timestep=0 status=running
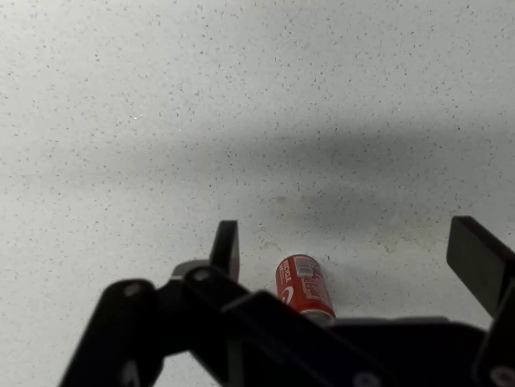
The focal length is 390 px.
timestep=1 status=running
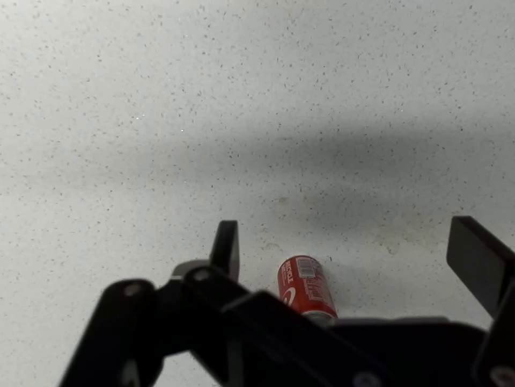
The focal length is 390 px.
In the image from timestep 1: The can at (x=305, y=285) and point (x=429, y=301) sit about twenty centimetres from each other.
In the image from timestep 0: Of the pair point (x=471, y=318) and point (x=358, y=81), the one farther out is point (x=471, y=318).
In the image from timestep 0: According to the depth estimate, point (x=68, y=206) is forty-four centimetres from the camera.
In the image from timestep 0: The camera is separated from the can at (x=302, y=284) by forty-two centimetres.
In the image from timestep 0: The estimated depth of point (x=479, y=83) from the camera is forty centimetres.
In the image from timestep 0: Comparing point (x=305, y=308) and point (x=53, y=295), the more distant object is point (x=53, y=295).
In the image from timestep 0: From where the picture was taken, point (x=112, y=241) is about forty-six centimetres away.
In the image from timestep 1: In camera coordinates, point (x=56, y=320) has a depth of fifty centimetres.
